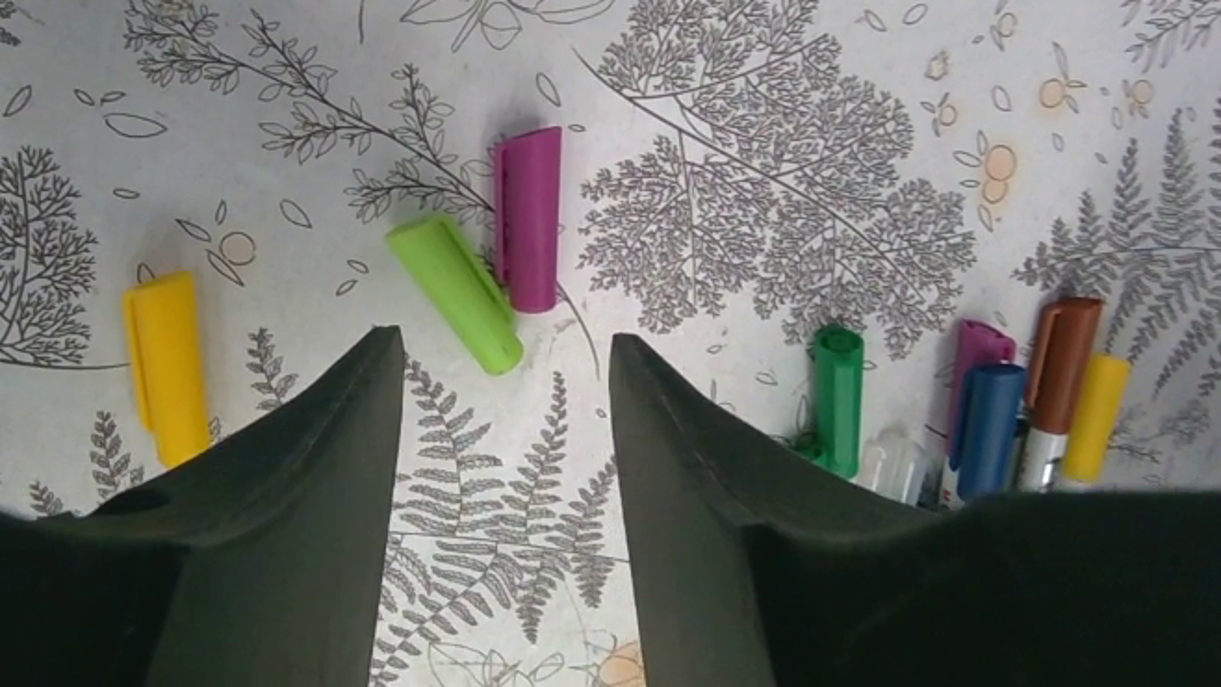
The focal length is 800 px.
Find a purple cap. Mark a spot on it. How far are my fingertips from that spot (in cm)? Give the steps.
Where the fingertips would meet: at (512, 351), depth ≈ 14.9 cm
Purple cap: at (527, 158), depth ≈ 17.3 cm
Ahead = object depth − fingertip depth = 17.3 − 14.9 = 2.4 cm
Right of the fingertips ≈ 0.3 cm
Down from the fingertips ≈ -3.8 cm
Distance = √(ahead² + right² + down²) = √(2.4² + 0.3² + (-3.8)²) = 4.5 cm
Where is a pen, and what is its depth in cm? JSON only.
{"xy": [1067, 320], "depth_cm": 23.1}
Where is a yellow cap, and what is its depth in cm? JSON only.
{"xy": [156, 305], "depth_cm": 15.9}
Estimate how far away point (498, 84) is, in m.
0.177
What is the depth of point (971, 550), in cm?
3.7
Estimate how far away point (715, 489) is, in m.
0.078
